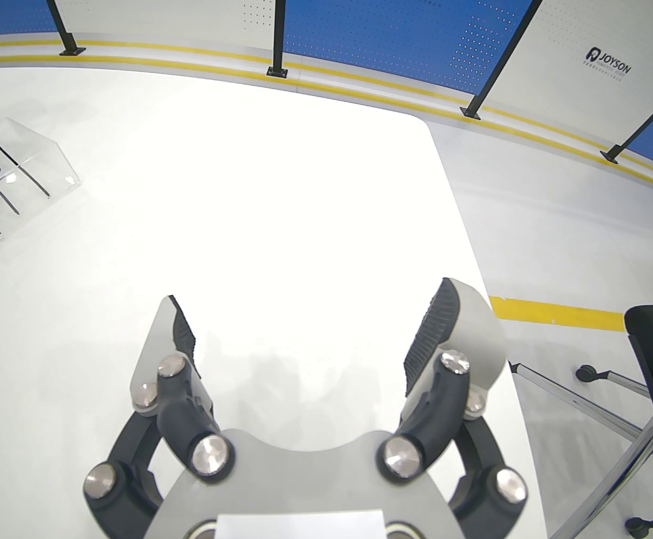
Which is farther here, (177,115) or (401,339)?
(177,115)

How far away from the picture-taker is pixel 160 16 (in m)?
1.538

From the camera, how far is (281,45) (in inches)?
64.88

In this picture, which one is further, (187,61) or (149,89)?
(187,61)

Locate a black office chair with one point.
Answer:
[645,335]

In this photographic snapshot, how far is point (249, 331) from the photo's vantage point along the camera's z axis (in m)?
0.190

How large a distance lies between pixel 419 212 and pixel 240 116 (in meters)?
0.268

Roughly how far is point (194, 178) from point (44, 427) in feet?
0.750

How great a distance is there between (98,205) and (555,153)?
2.930m

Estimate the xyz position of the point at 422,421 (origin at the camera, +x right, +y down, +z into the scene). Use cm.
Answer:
(2.4, 3.8, 6.4)

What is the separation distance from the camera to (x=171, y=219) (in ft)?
0.760

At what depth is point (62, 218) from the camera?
21.3 centimetres

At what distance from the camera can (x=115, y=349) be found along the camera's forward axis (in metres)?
0.167

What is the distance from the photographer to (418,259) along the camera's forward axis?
0.839 feet

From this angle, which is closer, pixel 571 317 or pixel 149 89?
pixel 149 89

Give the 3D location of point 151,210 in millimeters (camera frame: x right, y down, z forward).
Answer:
(-165, -54, 233)

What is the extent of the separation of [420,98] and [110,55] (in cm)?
224.7

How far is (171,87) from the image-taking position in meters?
0.353
